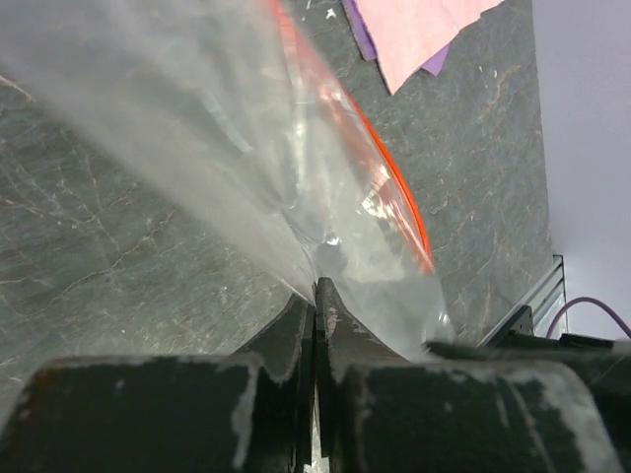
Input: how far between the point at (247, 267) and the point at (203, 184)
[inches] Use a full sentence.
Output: Measured point to point, the point at (247, 267) and the point at (203, 184) are 2.2 inches apart.
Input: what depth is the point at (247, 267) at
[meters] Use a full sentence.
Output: Relative to the camera, the point at (247, 267) sits at a depth of 0.233 meters.
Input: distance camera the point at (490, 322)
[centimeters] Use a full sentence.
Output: The point at (490, 322) sits 48.9 centimeters from the camera.
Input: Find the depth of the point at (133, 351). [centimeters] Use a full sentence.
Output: The depth of the point at (133, 351) is 18.6 centimeters.
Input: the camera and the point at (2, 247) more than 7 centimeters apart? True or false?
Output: true
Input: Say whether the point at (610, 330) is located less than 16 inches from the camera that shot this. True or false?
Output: false
